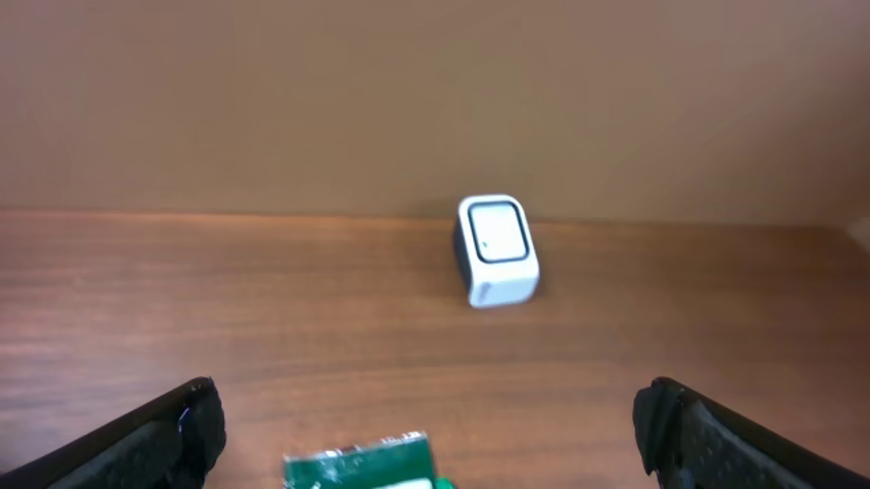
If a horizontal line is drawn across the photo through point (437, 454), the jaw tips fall above it.
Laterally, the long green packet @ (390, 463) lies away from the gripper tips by 44 millimeters left.
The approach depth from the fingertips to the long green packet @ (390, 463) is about 217 millimeters.
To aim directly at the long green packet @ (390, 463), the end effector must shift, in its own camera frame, down.
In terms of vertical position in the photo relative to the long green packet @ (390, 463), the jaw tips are further up.
